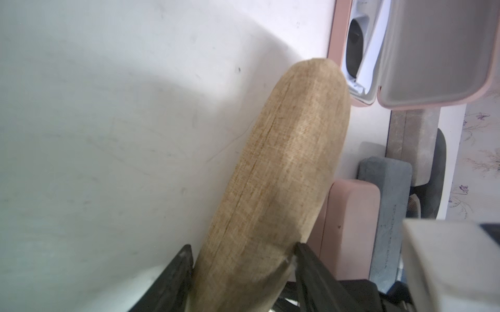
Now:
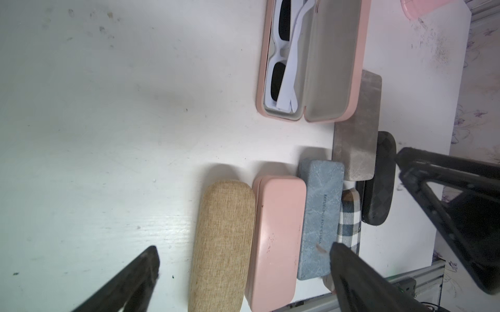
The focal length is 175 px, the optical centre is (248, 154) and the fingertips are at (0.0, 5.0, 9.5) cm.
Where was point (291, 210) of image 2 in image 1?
[366, 229]
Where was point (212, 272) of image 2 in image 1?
out of view
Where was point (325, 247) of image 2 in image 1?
[387, 274]
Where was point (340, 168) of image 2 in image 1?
[409, 171]
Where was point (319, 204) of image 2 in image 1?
[389, 218]
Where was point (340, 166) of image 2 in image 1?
[409, 167]
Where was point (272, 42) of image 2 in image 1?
out of view
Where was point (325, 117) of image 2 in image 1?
[416, 101]
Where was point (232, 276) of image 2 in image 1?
out of view
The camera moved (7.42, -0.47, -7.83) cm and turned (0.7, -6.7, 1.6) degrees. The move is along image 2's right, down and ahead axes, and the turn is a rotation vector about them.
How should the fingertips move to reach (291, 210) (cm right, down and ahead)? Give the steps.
In image 1: (366, 229)
Lens distortion: small
With the camera's turn undone = (366, 229) rotated by (-0.7, 6.7, -1.6) degrees = (402, 235)
Disparity in x = 402 - 291 = 111 px
Pixels from centre = 402 - 248 = 154 px
Depth = (focal length * move right - pixels from centre * move ahead) / disparity = (175 * 7.42 - 154 * (-7.83)) / 111 = (1298.5 - (-1205.82)) / 111 = 2504.32 / 111 = 22.6 cm
Right of the camera ~ 5.5 cm
Down from the camera ~ 6.9 cm
From the fingertips = (right, down, depth) - fingertips = (5.5, 6.9, 22.6) - (0.0, 5.0, 9.5) = (5.5, 1.9, 13.1) cm
Between the fingers? no
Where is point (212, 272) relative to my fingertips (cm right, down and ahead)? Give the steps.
In image 1: out of view, so can't triangulate
Depth ~ 18.0 cm
Right of the camera ~ -3.6 cm
Down from the camera ~ 11.4 cm
From the fingertips = (right, down, depth) - fingertips = (-3.6, 11.4, 18.0) - (0.0, 5.0, 9.5) = (-3.6, 6.4, 8.5) cm
Between the fingers? no
